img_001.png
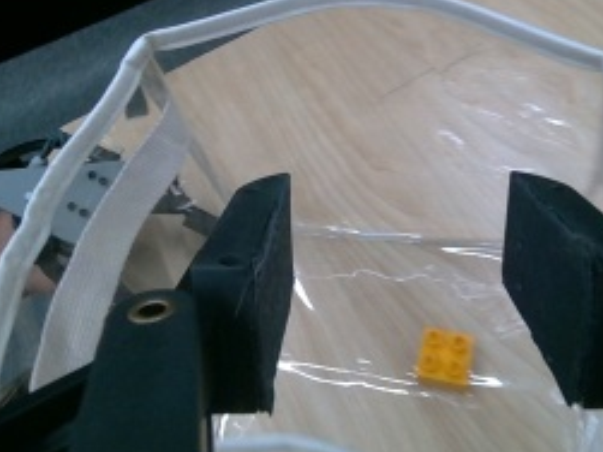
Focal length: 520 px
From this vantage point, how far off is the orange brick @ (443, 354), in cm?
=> ~32 cm
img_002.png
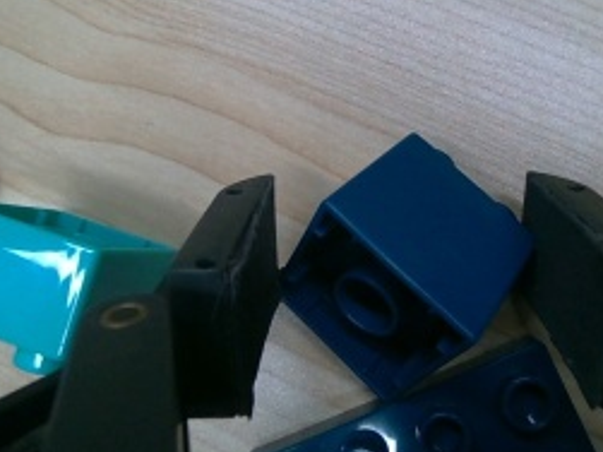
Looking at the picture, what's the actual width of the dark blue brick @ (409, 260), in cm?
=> ~4 cm
